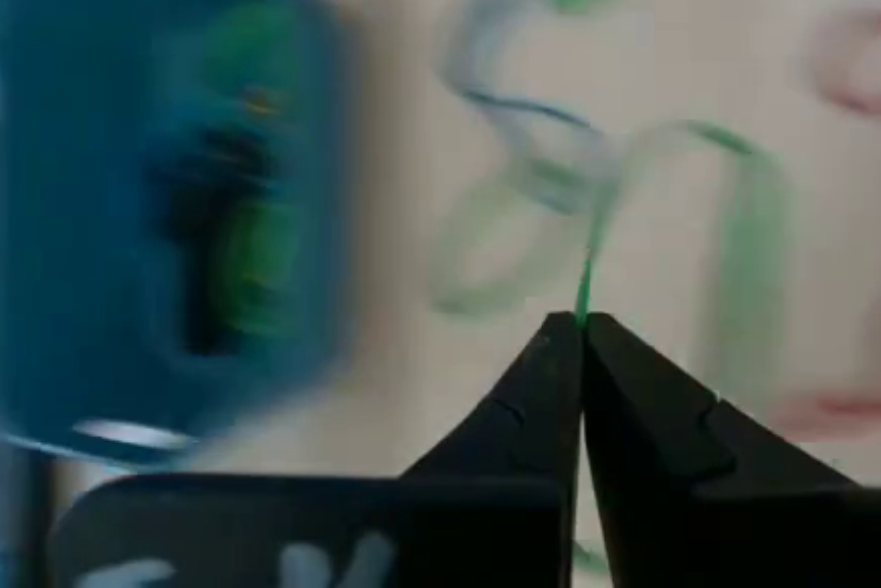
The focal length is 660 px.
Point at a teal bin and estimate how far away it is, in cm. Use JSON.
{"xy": [172, 63], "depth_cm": 32.8}
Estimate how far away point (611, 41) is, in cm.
24.0
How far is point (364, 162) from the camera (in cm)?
28.5
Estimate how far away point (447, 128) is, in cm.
26.8
